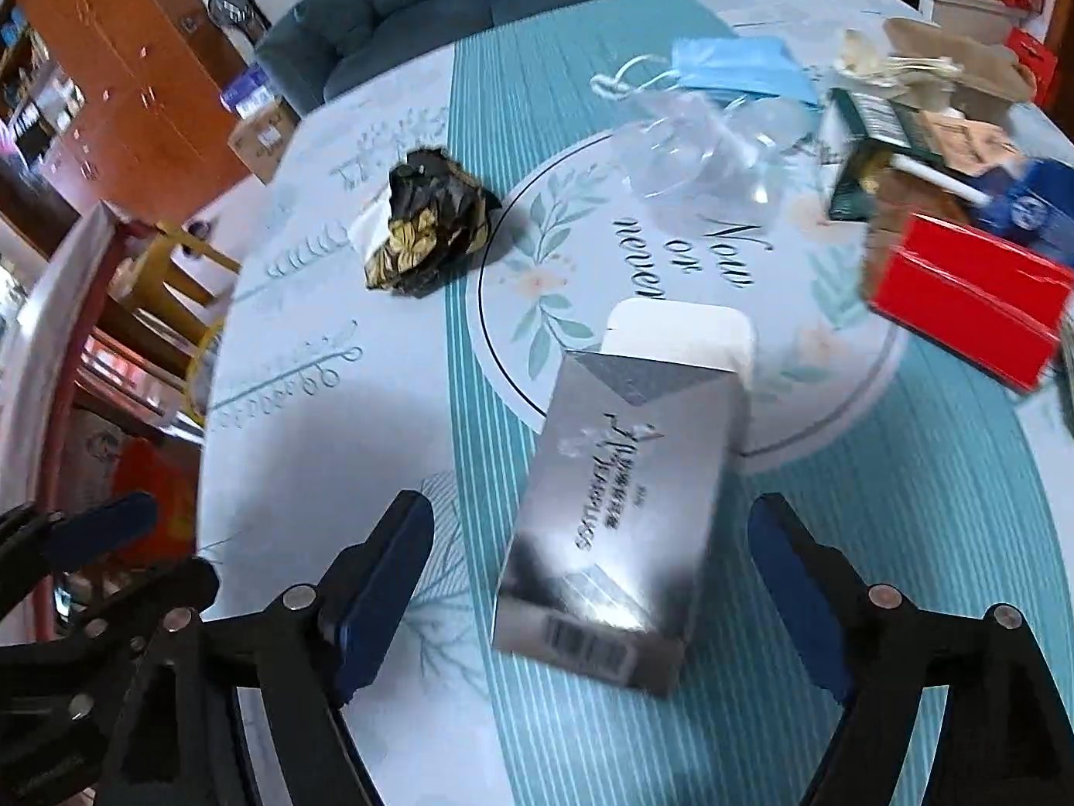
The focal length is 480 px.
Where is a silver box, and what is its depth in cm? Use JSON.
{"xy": [622, 505], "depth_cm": 14.2}
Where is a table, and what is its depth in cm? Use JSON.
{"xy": [414, 737], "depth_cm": 15.4}
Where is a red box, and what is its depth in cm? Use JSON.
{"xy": [962, 297], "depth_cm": 15.0}
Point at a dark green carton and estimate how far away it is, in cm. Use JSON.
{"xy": [864, 157], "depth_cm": 17.5}
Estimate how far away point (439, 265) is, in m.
0.24
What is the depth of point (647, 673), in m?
0.12
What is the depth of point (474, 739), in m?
0.15
